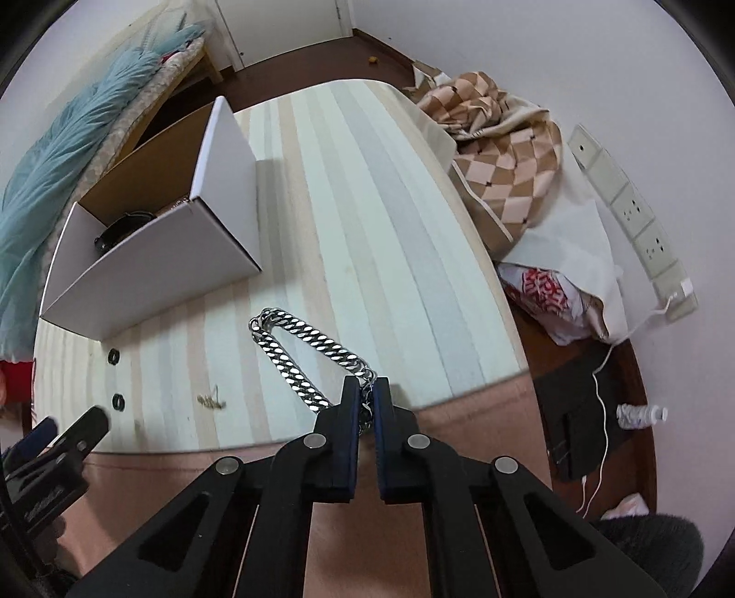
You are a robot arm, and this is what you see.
Do you have the box in sight? Answer: yes
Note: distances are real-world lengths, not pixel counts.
Next, the distance between the spot at pixel (296, 96) and the spot at pixel (587, 209). Tell me briefly. Answer: Around 23.0 inches.
